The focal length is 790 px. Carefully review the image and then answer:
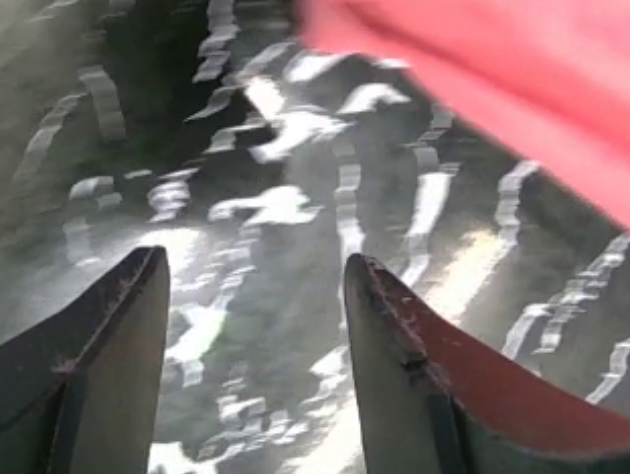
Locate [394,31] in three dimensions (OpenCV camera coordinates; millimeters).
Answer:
(17, -45, 171)

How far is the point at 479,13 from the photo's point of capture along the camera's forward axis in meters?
0.172

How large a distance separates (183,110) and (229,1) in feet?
0.088

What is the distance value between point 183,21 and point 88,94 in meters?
0.027

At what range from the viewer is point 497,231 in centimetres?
20.9

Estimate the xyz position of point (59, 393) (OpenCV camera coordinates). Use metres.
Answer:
(-0.026, 0.016, 0.082)

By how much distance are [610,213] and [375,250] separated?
6.0 cm

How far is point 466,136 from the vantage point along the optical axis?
0.649 feet

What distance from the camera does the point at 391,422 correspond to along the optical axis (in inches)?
4.34

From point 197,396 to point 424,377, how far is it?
125mm

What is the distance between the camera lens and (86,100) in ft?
0.564

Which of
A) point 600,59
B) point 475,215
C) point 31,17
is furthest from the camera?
point 475,215

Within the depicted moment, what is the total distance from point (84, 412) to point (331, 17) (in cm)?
11.0

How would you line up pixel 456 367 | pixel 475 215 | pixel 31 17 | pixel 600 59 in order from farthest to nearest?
pixel 475 215, pixel 600 59, pixel 31 17, pixel 456 367

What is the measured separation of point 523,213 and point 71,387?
0.150 metres

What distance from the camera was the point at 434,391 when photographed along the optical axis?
3.43 inches

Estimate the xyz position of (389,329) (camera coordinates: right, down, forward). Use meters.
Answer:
(0.010, 0.013, 0.111)

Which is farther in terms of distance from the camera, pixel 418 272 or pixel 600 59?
pixel 418 272

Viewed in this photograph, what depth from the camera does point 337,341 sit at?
0.210m

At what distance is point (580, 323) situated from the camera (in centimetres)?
22.7

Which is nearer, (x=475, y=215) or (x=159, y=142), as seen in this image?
(x=159, y=142)

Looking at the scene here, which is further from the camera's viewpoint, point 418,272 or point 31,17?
point 418,272

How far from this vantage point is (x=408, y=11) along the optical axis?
0.170m
